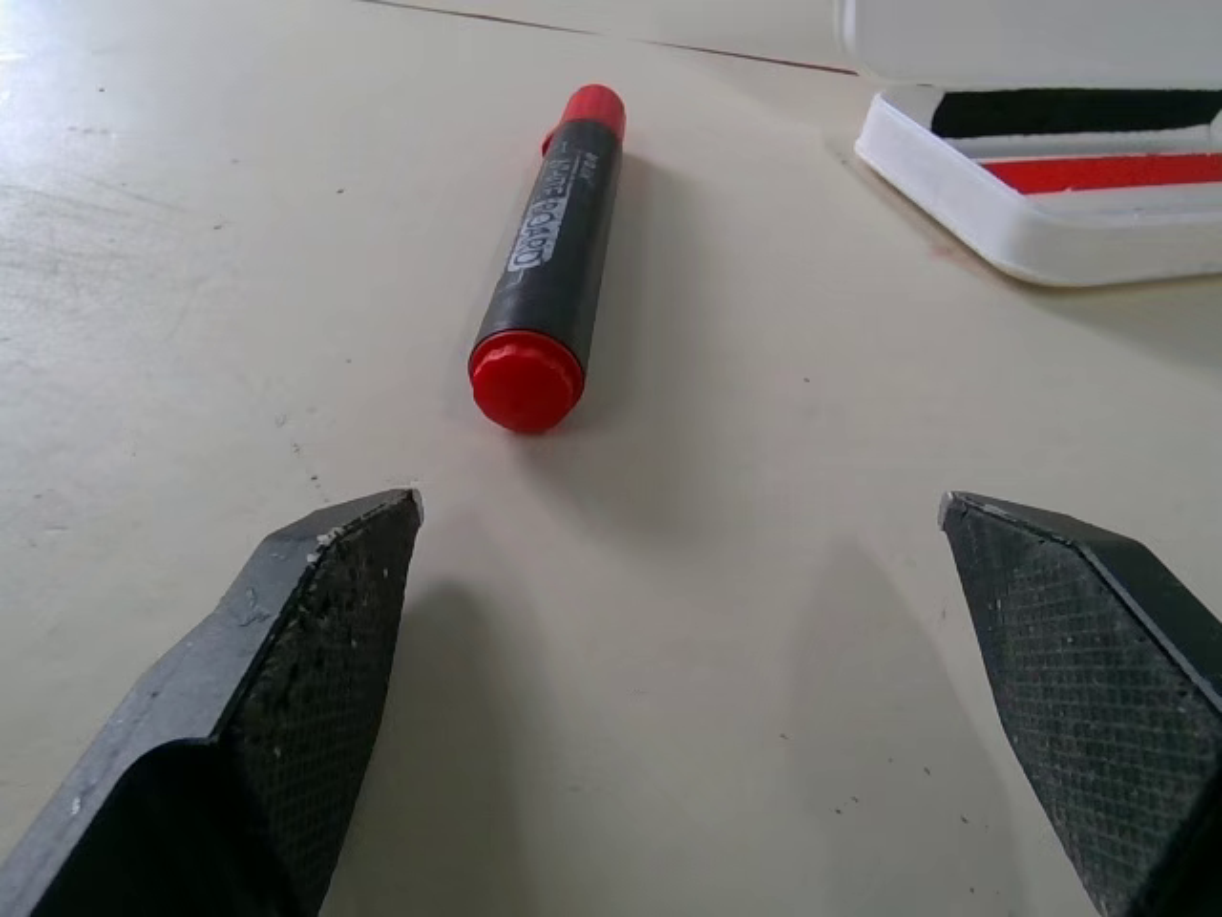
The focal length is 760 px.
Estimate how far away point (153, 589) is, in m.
0.10
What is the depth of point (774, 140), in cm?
22.6
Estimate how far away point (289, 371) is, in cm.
12.9
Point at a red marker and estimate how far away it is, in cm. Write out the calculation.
Position in the image: (550, 268)
Edges: (510, 250), (602, 266)
Size in the image = sqrt((602 - 510)^2 + (266 - 250)^2) = 93 px
True size ≈ 1.8 cm
Distance = focal length * true size / size in the image = 760 * 1.8 / 93 = 14.7 cm
